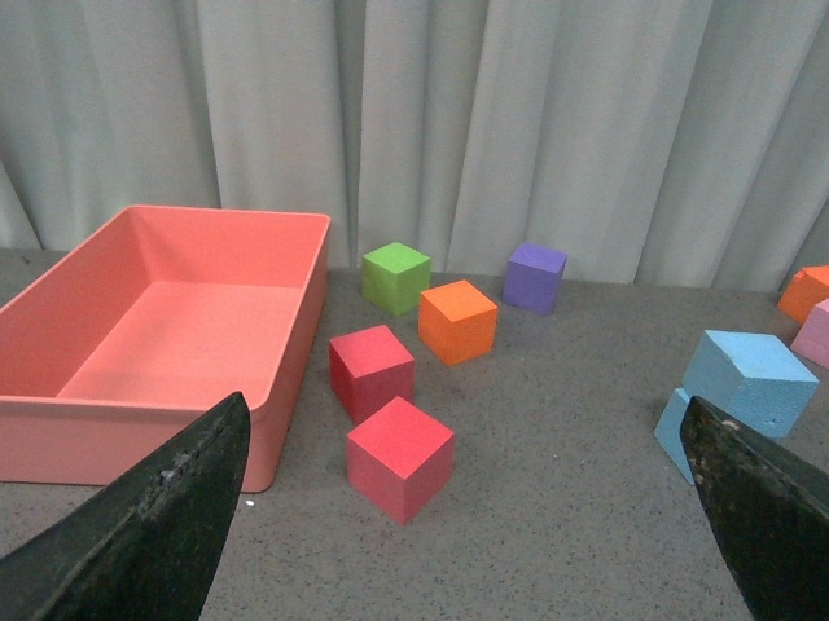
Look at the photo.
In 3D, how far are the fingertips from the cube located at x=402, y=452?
about 29 cm
